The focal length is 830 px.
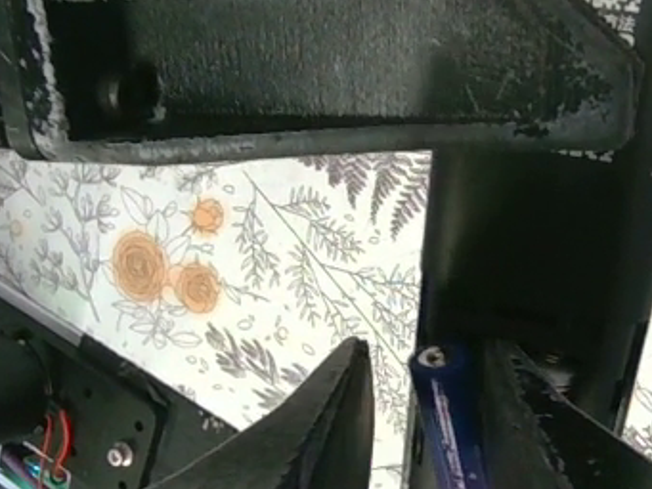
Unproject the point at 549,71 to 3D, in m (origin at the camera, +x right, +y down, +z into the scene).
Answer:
(0.031, -0.024, 0.110)

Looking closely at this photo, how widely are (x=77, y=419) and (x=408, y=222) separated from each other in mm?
242

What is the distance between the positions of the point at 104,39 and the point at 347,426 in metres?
0.064

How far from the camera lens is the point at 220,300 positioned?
1.460 ft

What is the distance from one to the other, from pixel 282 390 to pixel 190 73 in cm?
32.1

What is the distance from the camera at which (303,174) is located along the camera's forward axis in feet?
1.348

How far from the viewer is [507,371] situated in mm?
120

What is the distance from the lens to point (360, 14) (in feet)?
0.381

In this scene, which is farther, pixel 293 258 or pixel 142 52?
pixel 293 258

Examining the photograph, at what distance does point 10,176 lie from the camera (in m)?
0.516

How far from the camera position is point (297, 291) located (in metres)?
0.420

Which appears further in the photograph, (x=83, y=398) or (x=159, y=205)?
(x=83, y=398)

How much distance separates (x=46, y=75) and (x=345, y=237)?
0.289m

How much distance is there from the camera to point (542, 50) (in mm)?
110

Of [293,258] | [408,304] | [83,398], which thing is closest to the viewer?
[408,304]

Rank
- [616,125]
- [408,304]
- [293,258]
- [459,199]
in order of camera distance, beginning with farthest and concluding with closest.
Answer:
[293,258] → [408,304] → [459,199] → [616,125]

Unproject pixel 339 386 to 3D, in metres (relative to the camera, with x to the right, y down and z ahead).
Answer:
(0.002, 0.020, 0.116)

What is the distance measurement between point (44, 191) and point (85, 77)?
1.322 ft

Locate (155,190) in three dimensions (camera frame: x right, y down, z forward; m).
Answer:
(-0.090, -0.029, 0.460)

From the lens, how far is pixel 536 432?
0.094 metres

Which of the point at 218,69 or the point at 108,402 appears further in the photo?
the point at 108,402

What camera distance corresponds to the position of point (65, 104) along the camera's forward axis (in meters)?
0.120

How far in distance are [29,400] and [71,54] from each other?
0.408m
